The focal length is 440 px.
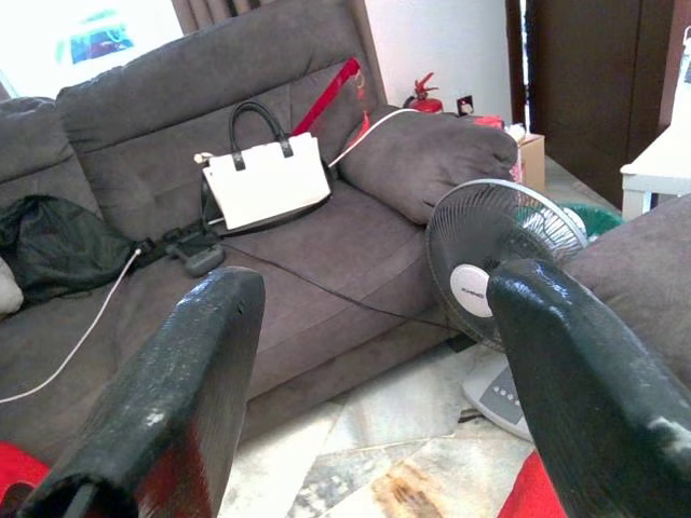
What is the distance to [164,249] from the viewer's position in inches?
43.59

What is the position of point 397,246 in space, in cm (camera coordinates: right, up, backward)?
(11.3, 2.6, -93.0)

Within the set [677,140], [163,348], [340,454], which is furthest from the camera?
[677,140]

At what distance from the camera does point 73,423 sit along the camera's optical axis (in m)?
0.810

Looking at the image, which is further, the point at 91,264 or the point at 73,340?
the point at 91,264

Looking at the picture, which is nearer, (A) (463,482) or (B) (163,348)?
(B) (163,348)

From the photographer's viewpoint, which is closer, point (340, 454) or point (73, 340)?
point (73, 340)

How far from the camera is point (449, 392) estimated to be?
1.079 m

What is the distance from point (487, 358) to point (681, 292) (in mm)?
728

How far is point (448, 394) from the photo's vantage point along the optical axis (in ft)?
3.523

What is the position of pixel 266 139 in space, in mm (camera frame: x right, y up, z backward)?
(-218, 331, -1208)

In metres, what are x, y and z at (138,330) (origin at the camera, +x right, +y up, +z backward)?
(-0.418, -0.146, -0.882)

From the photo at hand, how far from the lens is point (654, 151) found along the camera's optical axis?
112.2cm

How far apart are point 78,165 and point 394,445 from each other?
110.4 centimetres

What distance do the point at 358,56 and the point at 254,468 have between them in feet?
3.891

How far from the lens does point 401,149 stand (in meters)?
1.027

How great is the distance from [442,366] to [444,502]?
14.01 inches

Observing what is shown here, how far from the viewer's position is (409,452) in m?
0.972

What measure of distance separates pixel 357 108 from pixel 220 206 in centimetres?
49.3

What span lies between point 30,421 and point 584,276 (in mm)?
945

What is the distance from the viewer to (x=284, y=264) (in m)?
0.928

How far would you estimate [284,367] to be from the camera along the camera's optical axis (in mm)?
910

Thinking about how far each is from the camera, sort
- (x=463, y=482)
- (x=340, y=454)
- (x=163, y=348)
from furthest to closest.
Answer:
(x=340, y=454) → (x=463, y=482) → (x=163, y=348)
